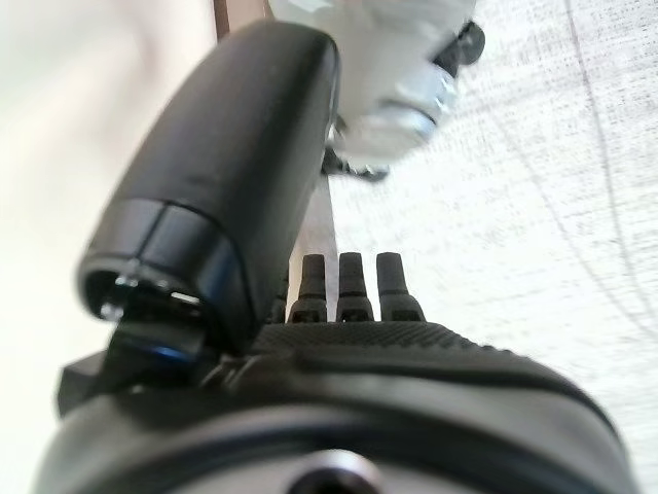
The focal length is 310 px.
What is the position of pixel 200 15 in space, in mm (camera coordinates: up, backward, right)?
(243, -330, -109)

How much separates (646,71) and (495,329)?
59.9cm

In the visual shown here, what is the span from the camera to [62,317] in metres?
0.23

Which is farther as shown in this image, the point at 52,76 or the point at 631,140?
the point at 631,140

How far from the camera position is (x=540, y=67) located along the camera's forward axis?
2.063 feet

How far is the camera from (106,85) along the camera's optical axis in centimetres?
25.3

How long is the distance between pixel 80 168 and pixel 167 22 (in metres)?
0.17

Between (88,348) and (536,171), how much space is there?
0.79m

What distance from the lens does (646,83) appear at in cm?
60.1

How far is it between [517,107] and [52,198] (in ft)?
2.58

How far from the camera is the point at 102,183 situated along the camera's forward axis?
0.24m

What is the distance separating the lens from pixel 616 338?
63.6 cm

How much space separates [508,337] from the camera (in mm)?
669

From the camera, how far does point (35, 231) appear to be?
226 millimetres

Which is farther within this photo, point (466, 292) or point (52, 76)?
point (466, 292)

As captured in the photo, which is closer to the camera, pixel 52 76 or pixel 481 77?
pixel 52 76

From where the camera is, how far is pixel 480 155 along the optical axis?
2.158ft

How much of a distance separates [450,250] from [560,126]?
32.8 cm

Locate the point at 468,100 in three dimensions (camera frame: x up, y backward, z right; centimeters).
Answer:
(30.3, -65.4, 34.4)

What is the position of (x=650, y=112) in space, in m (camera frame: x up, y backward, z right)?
(0.263, -0.602, 0.690)

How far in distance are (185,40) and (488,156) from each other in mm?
612
